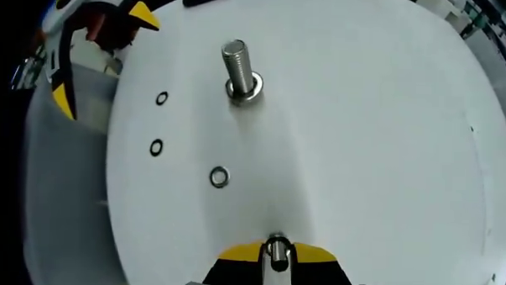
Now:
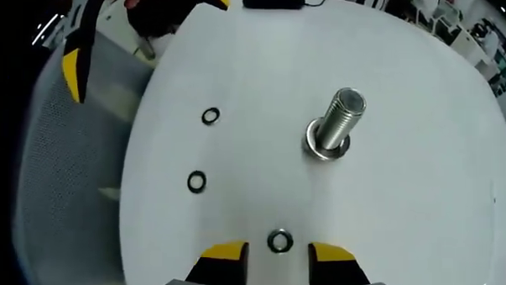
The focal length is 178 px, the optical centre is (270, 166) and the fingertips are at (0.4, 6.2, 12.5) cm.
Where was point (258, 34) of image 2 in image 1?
[197, 25]
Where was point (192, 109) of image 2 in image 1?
[149, 98]
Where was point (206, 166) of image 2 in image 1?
[162, 135]
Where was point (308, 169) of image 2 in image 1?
[235, 116]
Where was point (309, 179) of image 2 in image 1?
[236, 124]
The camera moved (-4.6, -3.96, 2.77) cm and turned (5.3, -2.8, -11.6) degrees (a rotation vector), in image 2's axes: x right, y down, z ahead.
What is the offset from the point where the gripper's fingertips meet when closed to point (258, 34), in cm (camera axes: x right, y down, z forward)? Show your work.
In image 1: (197, 25)
Lens distortion: too large to triangulate
Depth by eye: about 19.6 cm
Right of the camera: about -1.6 cm
Down from the camera: about -18.3 cm
From the fingertips = (right, down, depth) - fingertips = (-1.6, -18.3, 19.6) - (0.4, 6.2, 12.5) = (-2.0, -24.5, 7.1) cm
Is that point where the fingertips would close? no
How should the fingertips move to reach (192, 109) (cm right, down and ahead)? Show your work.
In image 1: (149, 98)
Lens distortion: too large to triangulate
Depth by eye: about 16.1 cm
Right of the camera: about -7.9 cm
Down from the camera: about -5.7 cm
From the fingertips = (right, down, depth) - fingertips = (-7.9, -5.7, 16.1) - (0.4, 6.2, 12.5) = (-8.3, -11.9, 3.6) cm
Is that point where the fingertips would close? no
